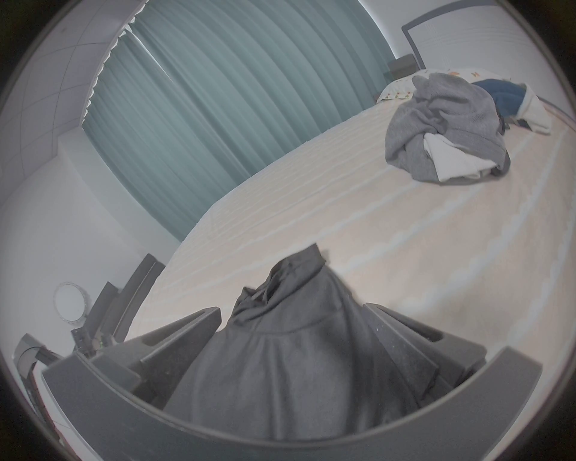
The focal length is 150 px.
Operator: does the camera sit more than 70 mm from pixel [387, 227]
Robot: yes
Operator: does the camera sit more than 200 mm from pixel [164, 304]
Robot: yes
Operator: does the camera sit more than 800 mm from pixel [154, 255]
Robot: yes
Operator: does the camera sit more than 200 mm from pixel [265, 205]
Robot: yes
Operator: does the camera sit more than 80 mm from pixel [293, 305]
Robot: yes
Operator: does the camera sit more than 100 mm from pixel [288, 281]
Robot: yes
